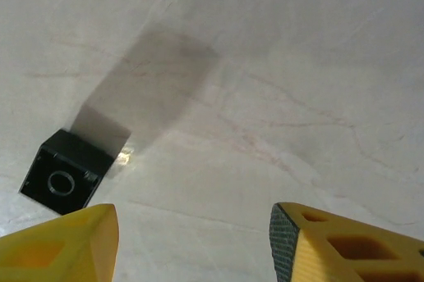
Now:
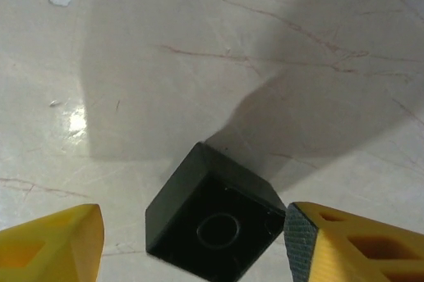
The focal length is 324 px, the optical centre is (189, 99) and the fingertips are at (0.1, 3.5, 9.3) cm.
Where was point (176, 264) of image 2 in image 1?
[38, 201]
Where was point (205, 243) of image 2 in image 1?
[54, 192]
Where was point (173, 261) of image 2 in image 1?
[37, 199]
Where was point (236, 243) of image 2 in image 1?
[72, 192]
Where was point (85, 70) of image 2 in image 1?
out of view
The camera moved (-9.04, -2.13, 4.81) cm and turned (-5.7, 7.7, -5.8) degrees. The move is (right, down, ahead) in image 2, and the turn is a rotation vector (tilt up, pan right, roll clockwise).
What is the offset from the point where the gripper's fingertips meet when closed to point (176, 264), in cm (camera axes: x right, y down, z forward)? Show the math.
Same point in image 1: (38, 201)
Lens distortion: small
With the camera's turn undone = (38, 201) rotated by (5.7, -7.7, 5.8) degrees = (-23, 154)
Parallax in x = -23 - 176 = -199 px
Pixels from centre = -23 - 189 = -212 px
Depth = (focal length * move right - pixels from centre * move ahead) / parallax = (324 * (-9.04) - (-212) * 4.81) / (-199) = (-2928.96 - (-1019.72)) / (-199) = -1909.24 / (-199) = 9.6 cm
Right of the camera = (x - centre x) * depth / focal length = (176 - 189) * 9.6 / 324 = -0.4 cm
Down from the camera = (y - centre y) * depth / focal length = (264 - 99) * 9.6 / 324 = 4.9 cm
Offset = (right, down, depth) - fingertips = (-0.4, 4.9, 9.6) - (0.1, 3.5, 9.3) = (-0.5, 1.4, 0.3) cm
Between the fingers? maybe
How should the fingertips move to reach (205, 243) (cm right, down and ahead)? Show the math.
Same point in image 1: (54, 192)
Lens distortion: small
With the camera's turn undone = (54, 192) rotated by (5.7, -7.7, 5.8) degrees = (-4, 146)
Parallax in x = -4 - 205 = -209 px
Pixels from centre = -4 - 189 = -193 px
Depth = (focal length * move right - pixels from centre * move ahead) / parallax = (324 * (-9.04) - (-193) * 4.81) / (-209) = (-2928.96 - (-928.33)) / (-209) = -2000.63 / (-209) = 9.6 cm
Right of the camera = (x - centre x) * depth / focal length = (205 - 189) * 9.6 / 324 = 0.5 cm
Down from the camera = (y - centre y) * depth / focal length = (243 - 99) * 9.6 / 324 = 4.3 cm
Offset = (right, down, depth) - fingertips = (0.5, 4.3, 9.6) - (0.1, 3.5, 9.3) = (0.4, 0.8, 0.3) cm
Between the fingers? yes
